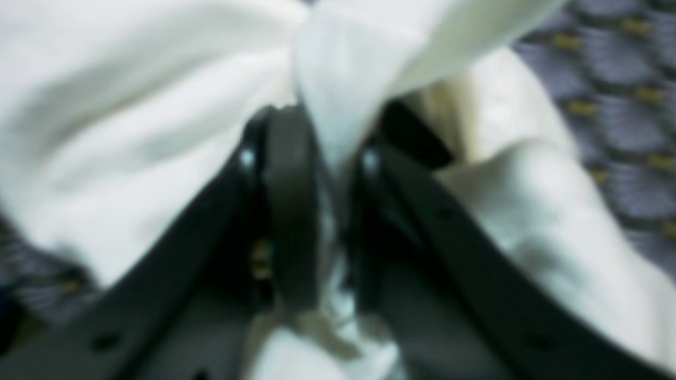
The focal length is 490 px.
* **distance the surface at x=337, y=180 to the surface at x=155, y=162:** 0.077 m.
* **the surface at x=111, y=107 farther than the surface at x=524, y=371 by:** 0.104 m.
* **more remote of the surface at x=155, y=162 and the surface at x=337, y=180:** The surface at x=155, y=162.
